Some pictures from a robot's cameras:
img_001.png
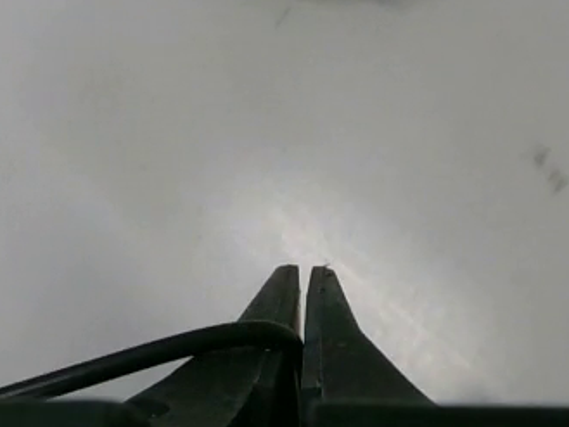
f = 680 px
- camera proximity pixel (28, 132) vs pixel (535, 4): pixel (535, 4)
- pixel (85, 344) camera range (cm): 37
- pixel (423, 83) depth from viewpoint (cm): 35
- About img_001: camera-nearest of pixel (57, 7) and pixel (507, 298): pixel (507, 298)
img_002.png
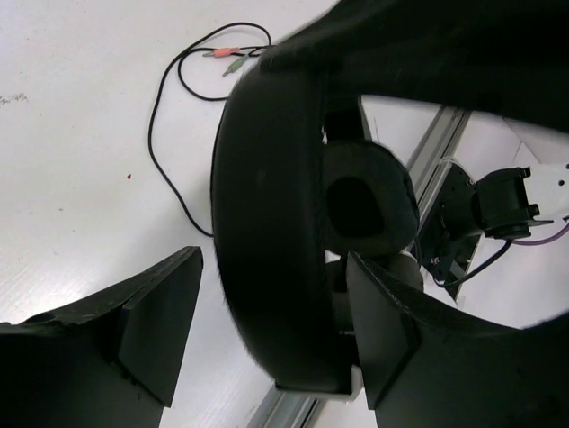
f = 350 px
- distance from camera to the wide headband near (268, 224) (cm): 11
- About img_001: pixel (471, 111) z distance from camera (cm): 34
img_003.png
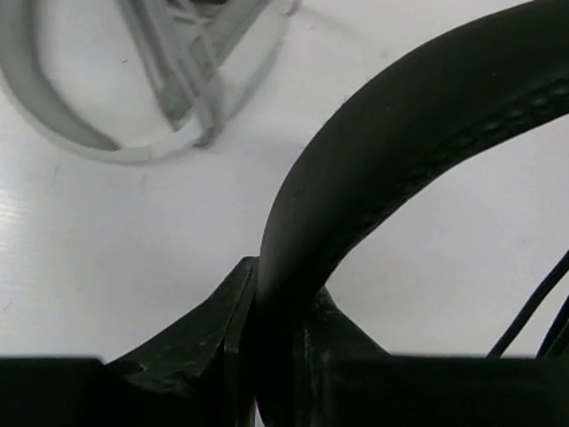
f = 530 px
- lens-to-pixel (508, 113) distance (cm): 8
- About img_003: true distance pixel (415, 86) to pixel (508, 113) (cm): 2
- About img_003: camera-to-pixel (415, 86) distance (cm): 9
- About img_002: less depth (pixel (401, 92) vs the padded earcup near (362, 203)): pixel (401, 92)
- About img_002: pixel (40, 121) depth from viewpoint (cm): 34
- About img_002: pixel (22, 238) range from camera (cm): 31
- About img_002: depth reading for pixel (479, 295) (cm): 56
